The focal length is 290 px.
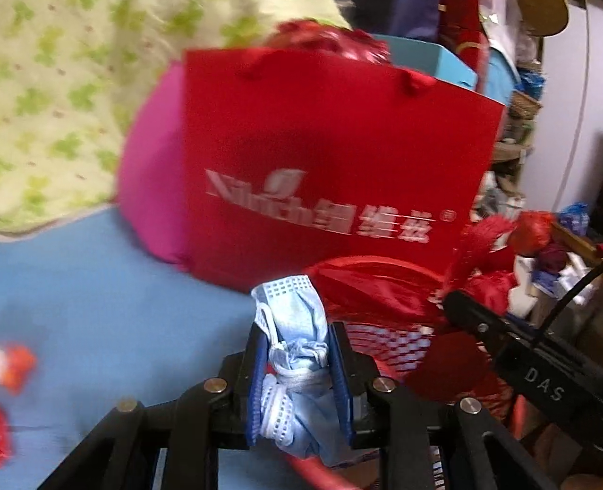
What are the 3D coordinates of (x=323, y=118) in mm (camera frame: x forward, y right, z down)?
(224, 19, -105)

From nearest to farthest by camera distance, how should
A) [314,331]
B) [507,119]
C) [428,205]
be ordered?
[314,331], [428,205], [507,119]

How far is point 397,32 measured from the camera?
0.488 m

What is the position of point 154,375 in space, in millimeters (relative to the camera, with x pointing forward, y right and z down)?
(277, -168, 148)

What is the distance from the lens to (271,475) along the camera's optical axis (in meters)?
0.209

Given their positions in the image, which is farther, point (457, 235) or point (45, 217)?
point (45, 217)

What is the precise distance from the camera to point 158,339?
321 millimetres

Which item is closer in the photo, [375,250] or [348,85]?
[348,85]

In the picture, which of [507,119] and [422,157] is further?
[507,119]

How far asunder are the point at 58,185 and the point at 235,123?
0.704 m

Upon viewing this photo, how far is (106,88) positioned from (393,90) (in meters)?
0.887

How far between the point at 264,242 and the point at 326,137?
0.144 m

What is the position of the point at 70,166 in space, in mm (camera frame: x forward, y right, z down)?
(620, -667, -238)

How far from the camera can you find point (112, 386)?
248mm

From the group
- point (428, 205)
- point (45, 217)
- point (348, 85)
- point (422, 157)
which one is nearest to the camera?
point (348, 85)

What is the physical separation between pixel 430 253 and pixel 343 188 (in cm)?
13.0

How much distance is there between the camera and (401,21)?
474mm

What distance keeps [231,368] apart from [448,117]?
0.250 metres

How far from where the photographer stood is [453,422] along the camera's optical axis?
6.0 cm

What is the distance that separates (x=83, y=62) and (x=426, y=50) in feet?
3.091

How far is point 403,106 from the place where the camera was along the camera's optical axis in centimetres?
21.0

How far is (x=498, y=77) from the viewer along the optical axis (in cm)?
65.1

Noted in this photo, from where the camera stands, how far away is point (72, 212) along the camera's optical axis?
599 millimetres
